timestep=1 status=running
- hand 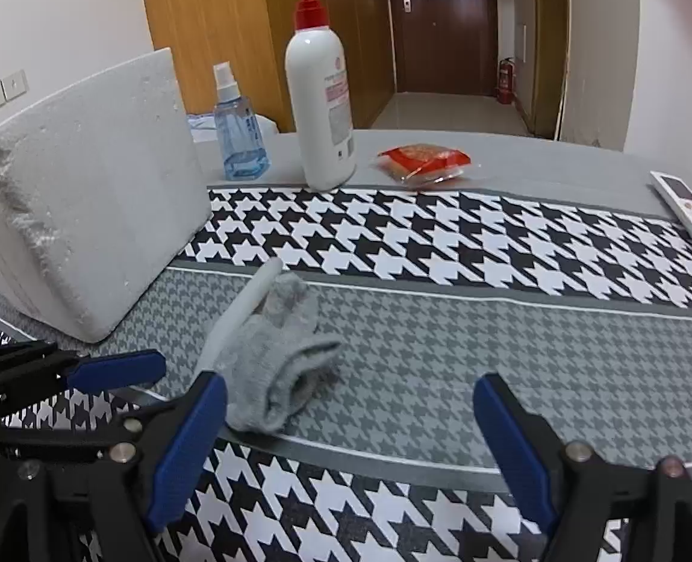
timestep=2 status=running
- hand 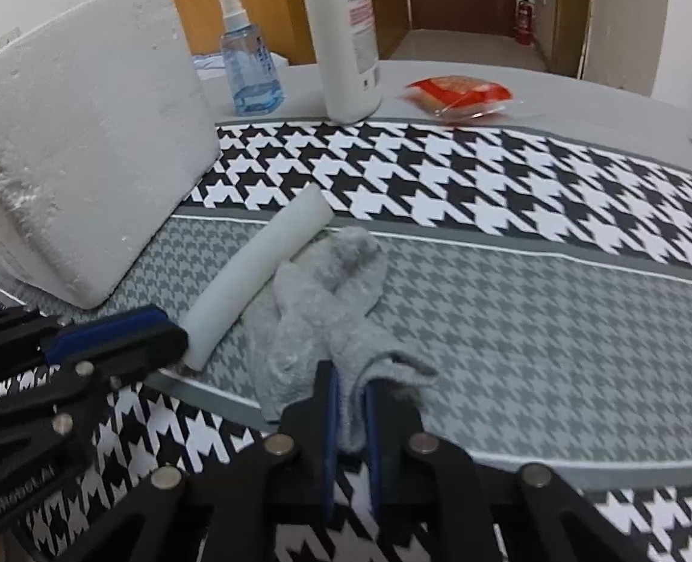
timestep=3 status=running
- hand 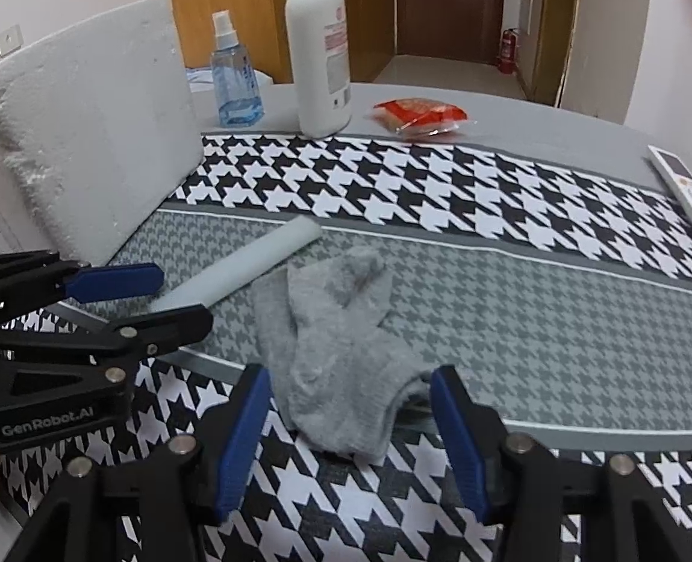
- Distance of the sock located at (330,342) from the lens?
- 14.5 cm.
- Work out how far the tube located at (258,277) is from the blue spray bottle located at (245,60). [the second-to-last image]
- 23.7 cm.
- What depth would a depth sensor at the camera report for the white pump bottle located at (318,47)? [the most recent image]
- 25.4 cm.
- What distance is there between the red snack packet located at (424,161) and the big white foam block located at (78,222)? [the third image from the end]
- 27.2 cm.
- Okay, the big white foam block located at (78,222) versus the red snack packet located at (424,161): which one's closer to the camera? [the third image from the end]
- The big white foam block.
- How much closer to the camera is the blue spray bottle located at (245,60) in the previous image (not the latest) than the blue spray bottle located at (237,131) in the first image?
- 6.1 cm.
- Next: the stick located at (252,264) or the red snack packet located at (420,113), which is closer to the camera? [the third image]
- The stick.
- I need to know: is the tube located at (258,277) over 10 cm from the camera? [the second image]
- Yes.
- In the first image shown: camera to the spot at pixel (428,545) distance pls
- 11.4 cm.
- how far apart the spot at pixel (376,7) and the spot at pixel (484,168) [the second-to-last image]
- 248.2 cm.
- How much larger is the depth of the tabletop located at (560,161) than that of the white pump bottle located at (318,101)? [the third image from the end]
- 6.4 cm.
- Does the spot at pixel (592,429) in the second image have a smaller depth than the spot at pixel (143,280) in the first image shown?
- Yes.
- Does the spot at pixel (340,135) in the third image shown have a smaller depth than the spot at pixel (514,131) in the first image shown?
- Yes.
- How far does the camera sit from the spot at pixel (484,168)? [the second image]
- 22.2 cm.
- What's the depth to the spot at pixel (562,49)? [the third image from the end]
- 182.0 cm.
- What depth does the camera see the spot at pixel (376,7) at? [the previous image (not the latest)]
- 197.2 cm.
